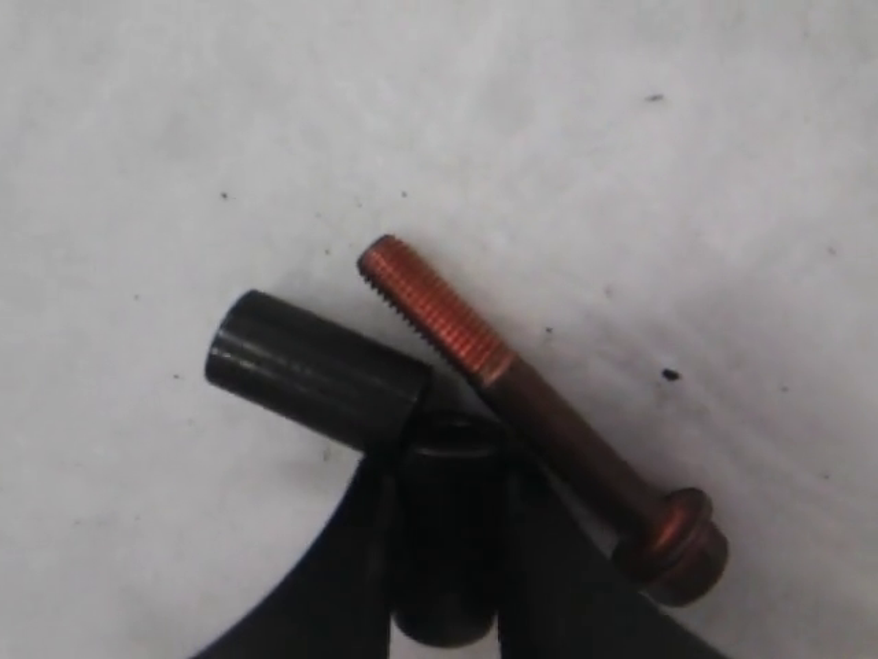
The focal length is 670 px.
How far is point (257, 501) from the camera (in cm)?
14.2
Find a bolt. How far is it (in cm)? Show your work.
Location: (672, 549)
Edges: (390, 303), (718, 578)
Size in pixels = sqrt((718 - 390)^2 + (578 - 303)^2) = 428 px
Physical size: about 7.0 cm
Depth = focal length * physical size / size in pixels = 670 * 7.0 / 428 = 11.0 cm
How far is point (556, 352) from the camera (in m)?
0.122
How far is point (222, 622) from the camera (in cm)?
15.1
